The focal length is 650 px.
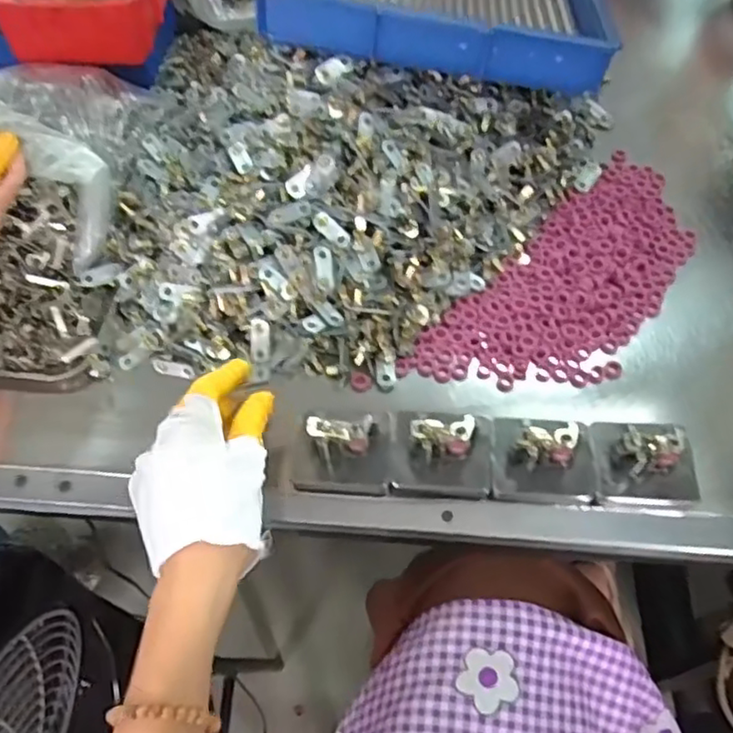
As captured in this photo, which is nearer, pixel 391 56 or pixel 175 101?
pixel 391 56

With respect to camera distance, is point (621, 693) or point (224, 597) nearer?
point (224, 597)

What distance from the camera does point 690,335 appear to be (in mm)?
489

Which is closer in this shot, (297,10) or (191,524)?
(191,524)

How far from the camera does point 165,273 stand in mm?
501

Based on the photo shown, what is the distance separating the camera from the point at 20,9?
555 mm

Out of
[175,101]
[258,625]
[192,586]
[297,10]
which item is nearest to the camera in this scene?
[192,586]

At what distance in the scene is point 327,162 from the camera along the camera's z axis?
19.66 inches

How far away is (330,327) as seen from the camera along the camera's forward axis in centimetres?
47.9

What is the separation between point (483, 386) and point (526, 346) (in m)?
0.044

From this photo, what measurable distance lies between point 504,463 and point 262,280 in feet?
0.708

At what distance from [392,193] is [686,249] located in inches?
9.76

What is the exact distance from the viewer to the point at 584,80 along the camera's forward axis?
1.671ft

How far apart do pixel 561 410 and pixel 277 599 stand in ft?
2.777

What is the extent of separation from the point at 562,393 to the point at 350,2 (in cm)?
33.7

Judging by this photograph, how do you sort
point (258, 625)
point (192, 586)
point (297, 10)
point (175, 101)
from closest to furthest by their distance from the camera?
point (192, 586), point (297, 10), point (175, 101), point (258, 625)

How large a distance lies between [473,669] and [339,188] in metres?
0.354

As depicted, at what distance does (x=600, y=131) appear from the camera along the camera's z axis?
618mm

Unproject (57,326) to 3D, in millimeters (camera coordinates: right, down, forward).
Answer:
(-238, -31, 501)

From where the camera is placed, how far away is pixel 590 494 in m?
0.414

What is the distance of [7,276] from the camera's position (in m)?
0.504

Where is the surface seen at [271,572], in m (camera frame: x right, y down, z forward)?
(-0.171, 0.373, 1.176)

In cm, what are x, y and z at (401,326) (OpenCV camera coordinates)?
(2.6, -2.9, 48.4)
